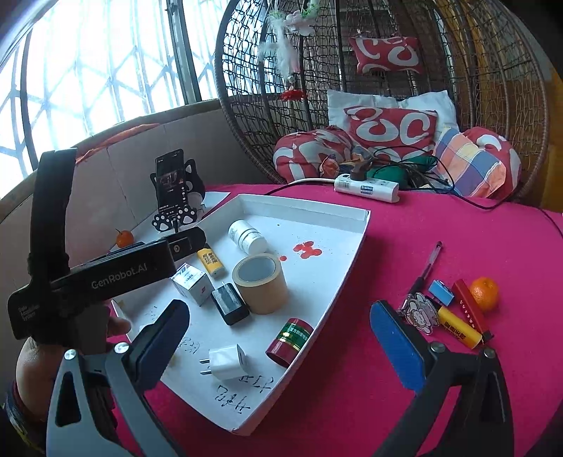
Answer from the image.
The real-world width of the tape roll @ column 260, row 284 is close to 5 centimetres.
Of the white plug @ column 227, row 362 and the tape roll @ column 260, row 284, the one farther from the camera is the tape roll.
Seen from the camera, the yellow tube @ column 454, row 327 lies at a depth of 14 centimetres.
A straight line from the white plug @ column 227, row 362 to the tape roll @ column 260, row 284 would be 8 centimetres long.
